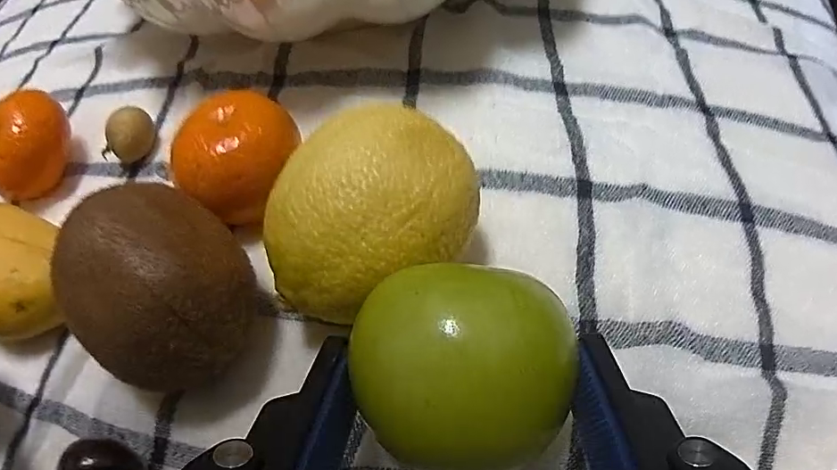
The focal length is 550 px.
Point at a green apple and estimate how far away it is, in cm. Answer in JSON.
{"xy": [461, 356], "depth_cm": 9.5}
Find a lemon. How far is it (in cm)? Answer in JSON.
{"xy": [377, 195], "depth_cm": 12.9}
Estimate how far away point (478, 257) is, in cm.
17.3
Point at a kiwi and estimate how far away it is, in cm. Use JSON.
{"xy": [153, 284], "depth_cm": 11.9}
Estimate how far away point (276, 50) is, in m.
0.235
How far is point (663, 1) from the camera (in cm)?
25.3
